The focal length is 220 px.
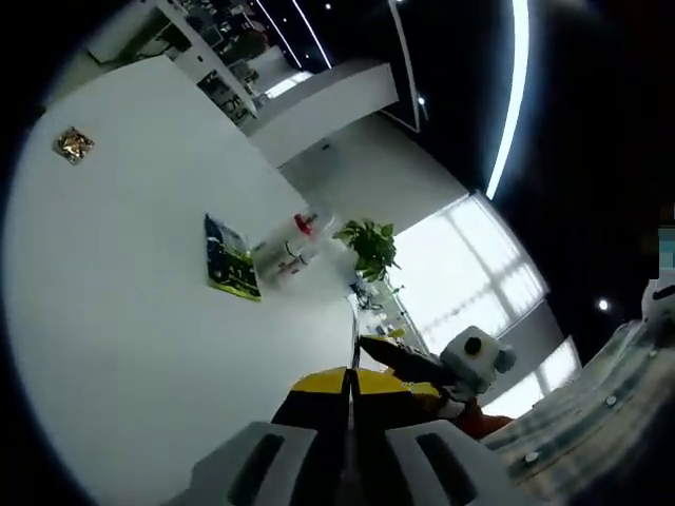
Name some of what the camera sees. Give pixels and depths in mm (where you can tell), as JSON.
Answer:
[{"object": "white table", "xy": [116, 316]}, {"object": "small gold wrapper", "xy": [72, 143]}, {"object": "thin clear sachet", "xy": [353, 338]}, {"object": "potted plant", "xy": [369, 245], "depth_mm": 1205}]

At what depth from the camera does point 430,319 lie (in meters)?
2.430

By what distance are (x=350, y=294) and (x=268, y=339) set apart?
0.797m

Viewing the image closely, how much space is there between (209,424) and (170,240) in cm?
22.7

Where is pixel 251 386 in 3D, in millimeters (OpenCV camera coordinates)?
(-120, 151, 231)

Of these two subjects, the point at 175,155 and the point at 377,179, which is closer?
the point at 175,155

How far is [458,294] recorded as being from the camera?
240.9 cm

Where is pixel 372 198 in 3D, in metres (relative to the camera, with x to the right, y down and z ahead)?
(0.350, -0.937, 3.004)

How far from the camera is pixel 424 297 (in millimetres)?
2520

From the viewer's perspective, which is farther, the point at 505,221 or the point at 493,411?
the point at 505,221

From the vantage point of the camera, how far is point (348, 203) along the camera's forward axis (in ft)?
10.092

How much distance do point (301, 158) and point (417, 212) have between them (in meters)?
2.233

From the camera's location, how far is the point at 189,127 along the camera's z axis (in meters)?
0.386

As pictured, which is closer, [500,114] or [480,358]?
[480,358]

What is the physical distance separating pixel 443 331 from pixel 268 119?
334.4cm

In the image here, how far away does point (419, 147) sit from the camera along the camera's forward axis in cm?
306.1

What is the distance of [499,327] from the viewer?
2.145 metres

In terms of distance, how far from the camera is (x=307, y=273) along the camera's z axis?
27.15 inches
